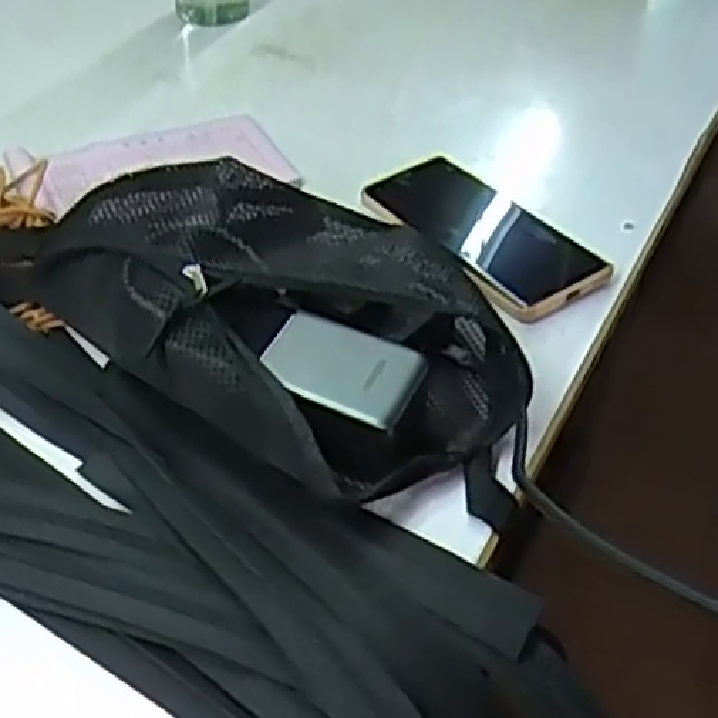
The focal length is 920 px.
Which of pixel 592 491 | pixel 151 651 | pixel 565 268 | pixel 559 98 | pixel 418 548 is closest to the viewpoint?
pixel 151 651

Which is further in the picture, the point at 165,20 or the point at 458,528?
the point at 165,20

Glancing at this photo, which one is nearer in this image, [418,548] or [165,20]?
[418,548]

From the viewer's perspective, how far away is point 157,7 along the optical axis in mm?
873

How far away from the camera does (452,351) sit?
0.51 meters

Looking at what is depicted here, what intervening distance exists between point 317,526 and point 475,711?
0.343 feet

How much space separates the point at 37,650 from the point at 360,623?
13.9cm

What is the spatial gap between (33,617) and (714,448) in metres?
1.73

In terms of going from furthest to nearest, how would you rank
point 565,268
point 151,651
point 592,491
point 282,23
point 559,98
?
point 592,491, point 559,98, point 282,23, point 565,268, point 151,651

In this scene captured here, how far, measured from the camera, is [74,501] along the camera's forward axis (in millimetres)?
432

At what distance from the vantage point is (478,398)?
49.4 cm

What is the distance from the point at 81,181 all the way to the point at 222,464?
27.6 cm

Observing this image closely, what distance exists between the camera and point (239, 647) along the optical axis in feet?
1.25

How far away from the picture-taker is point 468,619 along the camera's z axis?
39.5cm

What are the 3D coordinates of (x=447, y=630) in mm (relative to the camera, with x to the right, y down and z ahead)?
(36, 114, 391)

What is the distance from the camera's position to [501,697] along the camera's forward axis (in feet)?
1.26

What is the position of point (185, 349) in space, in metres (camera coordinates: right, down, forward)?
(-0.087, -0.005, 0.449)

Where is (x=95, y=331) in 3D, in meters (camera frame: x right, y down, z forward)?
(-0.149, -0.015, 0.506)

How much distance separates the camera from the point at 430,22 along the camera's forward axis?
3.804 feet

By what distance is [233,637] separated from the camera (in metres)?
0.38

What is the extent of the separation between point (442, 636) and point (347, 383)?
12.2 cm

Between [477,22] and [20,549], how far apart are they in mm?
925

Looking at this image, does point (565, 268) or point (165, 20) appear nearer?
point (565, 268)
